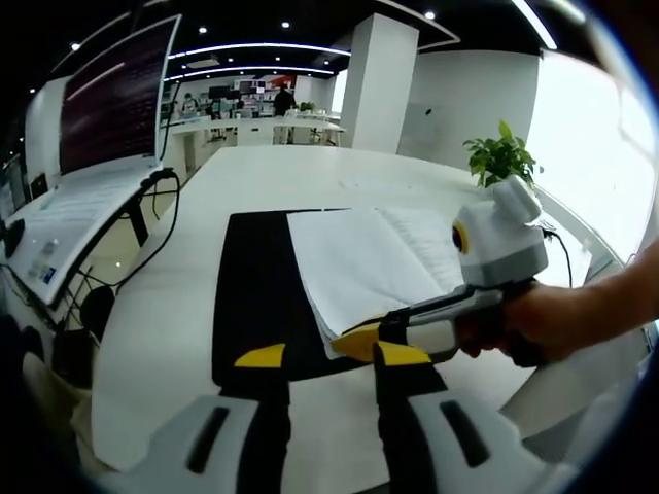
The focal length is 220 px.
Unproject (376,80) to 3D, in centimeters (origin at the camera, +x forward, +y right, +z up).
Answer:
(218.8, 58.5, 218.1)

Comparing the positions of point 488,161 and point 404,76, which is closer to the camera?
point 488,161

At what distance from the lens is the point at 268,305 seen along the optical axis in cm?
24.0

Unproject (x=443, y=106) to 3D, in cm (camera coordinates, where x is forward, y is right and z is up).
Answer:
(246.8, 169.9, 213.9)

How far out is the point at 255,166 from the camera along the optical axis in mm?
660

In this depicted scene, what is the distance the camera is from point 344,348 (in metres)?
0.168

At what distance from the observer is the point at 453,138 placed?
2443mm

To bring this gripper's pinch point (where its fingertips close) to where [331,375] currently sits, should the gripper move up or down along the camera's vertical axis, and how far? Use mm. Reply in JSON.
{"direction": "down", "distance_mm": 65}

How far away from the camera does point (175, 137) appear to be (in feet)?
5.749

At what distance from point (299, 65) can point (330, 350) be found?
7.465m

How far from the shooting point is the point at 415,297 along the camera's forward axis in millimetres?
264

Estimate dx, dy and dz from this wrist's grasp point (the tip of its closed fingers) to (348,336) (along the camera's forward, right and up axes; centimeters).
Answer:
(5.1, 1.0, -1.4)

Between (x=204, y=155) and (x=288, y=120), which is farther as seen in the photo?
(x=204, y=155)

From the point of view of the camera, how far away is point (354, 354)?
0.162 meters

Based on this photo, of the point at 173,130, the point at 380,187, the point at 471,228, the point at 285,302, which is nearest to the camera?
the point at 471,228

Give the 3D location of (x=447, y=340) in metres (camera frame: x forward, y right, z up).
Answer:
(0.113, 0.073, -0.059)

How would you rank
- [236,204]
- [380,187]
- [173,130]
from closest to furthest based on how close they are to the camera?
[236,204] → [380,187] → [173,130]

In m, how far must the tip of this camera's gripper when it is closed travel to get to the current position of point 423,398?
0.068

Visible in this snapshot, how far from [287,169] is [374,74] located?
8.451ft

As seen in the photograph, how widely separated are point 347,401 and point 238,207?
401 millimetres

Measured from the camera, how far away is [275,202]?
0.453 m

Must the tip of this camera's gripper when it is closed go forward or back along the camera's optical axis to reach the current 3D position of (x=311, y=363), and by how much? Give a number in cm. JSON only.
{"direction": "forward", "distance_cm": 7.4}

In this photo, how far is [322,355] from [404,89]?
3.316 metres

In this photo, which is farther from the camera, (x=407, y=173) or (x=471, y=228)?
(x=407, y=173)

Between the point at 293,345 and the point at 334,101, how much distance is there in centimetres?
733.0

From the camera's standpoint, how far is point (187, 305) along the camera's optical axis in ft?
0.708

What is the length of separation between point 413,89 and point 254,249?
4172mm
